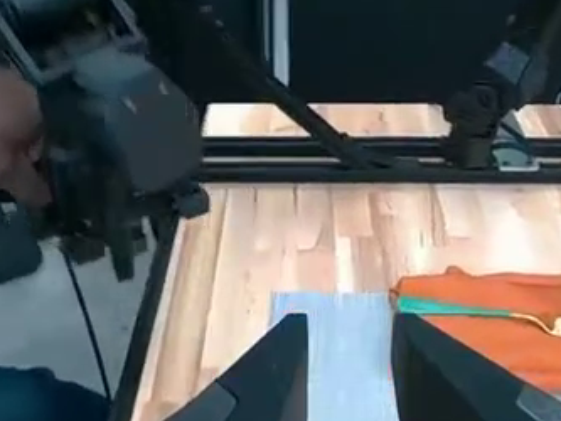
Would you say point 26,175 lies more than 20 cm from where the camera is? (yes/no)
Answer: Yes
Which of these is closer to the viewer: point 536,251 or point 378,356?
Answer: Point 378,356
Estimate the camera's range to point 282,346.
Answer: Roughly 8.7 cm
is the camera less than 17 cm away from point 496,399
(yes/no)
Answer: Yes
What distance is point 415,233 from the camera at?
Answer: Roughly 63.5 cm
